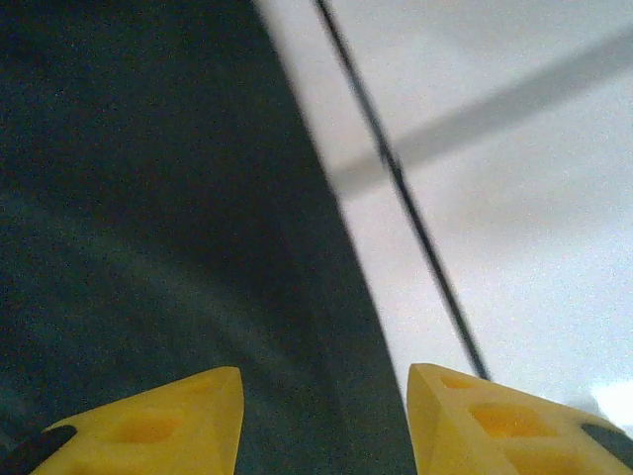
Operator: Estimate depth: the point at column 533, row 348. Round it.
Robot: 12 centimeters
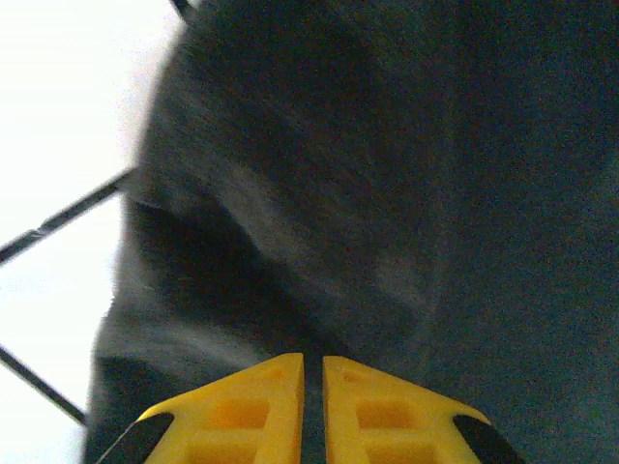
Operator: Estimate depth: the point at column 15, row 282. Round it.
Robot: 11 centimeters
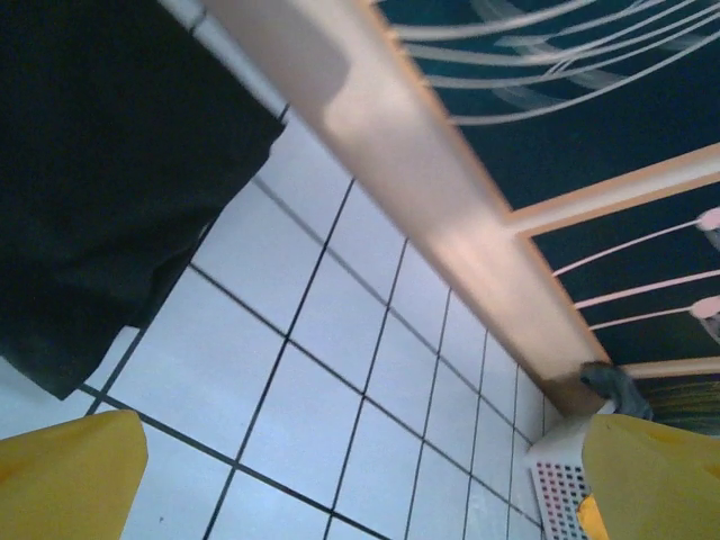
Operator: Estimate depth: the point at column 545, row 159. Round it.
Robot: 43 centimeters
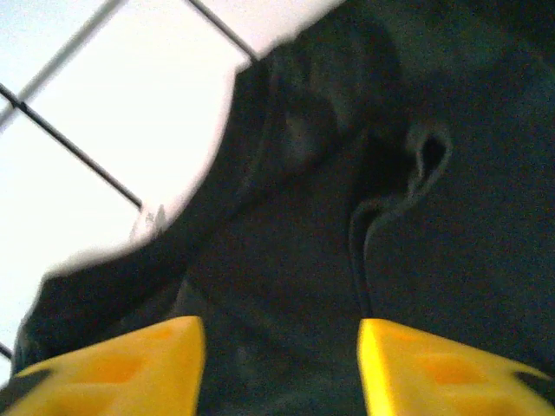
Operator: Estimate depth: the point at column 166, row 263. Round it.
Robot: 18 centimeters
